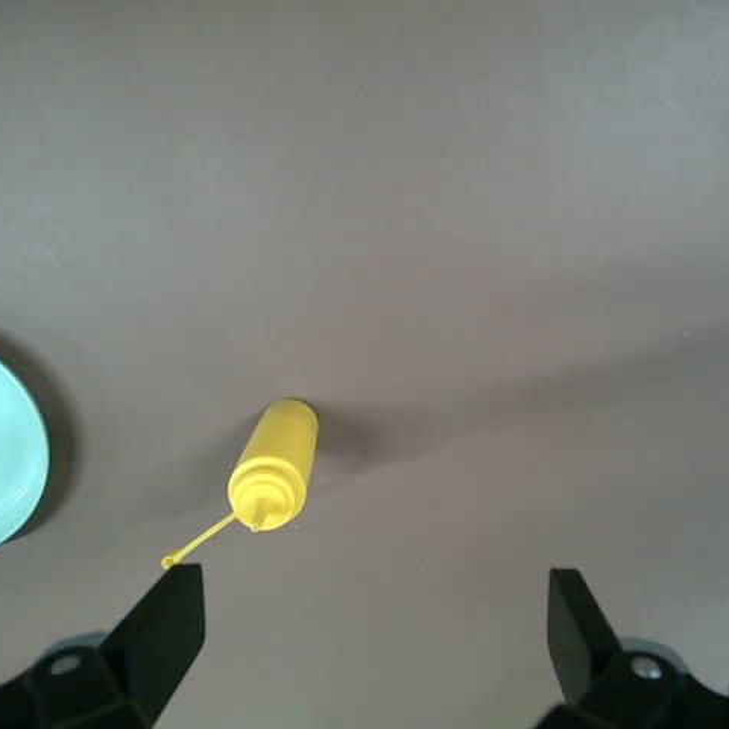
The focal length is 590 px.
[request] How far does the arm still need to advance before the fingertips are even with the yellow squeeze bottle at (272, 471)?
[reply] 19.4 cm.
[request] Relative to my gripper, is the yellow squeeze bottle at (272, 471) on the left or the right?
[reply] Left.
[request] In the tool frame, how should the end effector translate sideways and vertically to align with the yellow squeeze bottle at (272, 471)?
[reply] Left: 7.7 cm / down: 2.7 cm.
